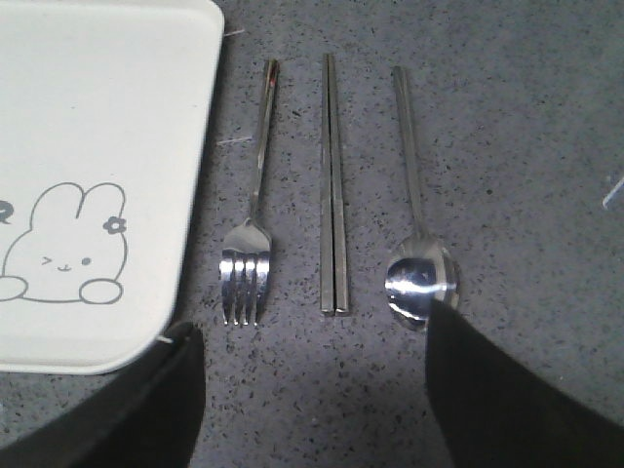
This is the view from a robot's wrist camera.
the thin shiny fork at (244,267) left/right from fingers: 36 mm left
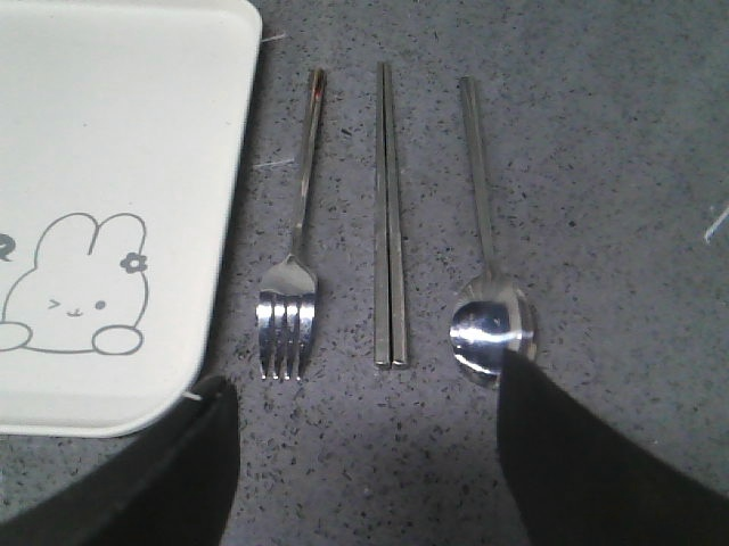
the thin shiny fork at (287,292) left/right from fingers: 36 mm left
